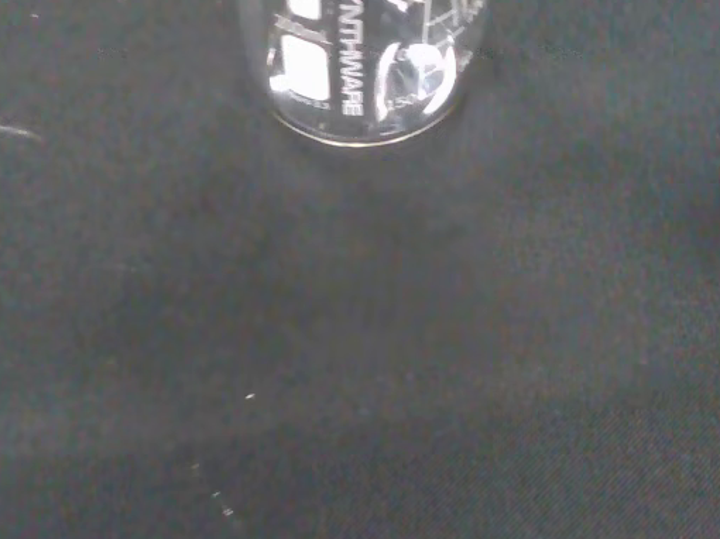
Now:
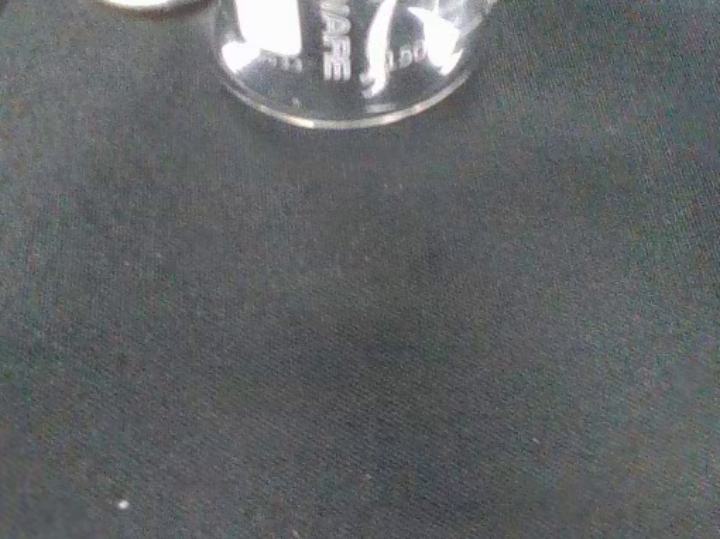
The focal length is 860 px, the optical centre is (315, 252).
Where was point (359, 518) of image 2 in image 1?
[402, 401]
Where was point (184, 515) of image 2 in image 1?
[290, 402]
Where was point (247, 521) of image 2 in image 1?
[331, 404]
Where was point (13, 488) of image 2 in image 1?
[179, 389]
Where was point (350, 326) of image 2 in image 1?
[391, 280]
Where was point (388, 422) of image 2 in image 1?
[419, 341]
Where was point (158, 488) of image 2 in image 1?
[272, 386]
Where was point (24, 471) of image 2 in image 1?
[185, 379]
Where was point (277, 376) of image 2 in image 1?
[344, 314]
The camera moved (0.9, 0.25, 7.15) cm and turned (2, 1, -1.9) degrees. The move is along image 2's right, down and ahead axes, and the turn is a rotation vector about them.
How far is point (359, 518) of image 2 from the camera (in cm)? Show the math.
In image 1: (402, 401)
Lens distortion: small
With the camera's turn undone = (402, 401) rotated by (-2, -1, 1.9) degrees = (382, 434)
Shift in y = 434 - 518 = -84 px
Pixels from centre = 434 - 252 = 182 px
Depth = (focal length × move down - pixels from centre × move ahead) / shift = (860 × 0.25 - 182 × 7.15) / (-84) = (215 - 1301.3) / (-84) = -1086.3 / (-84) = 12.9 cm
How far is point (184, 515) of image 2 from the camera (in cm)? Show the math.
In image 1: (290, 402)
Lens distortion: small
With the camera's turn undone = (290, 402) rotated by (-2, -1, 1.9) degrees = (269, 432)
Shift in x = 269 - 184 = 85 px
Pixels from centre = 269 - 315 = -46 px
Depth = (focal length × move right - pixels from centre × move ahead) / shift = (860 × 0.9 - (-46) × 7.15) / 85 = (774 - (-328.9)) / 85 = 1102.9 / 85 = 13.0 cm
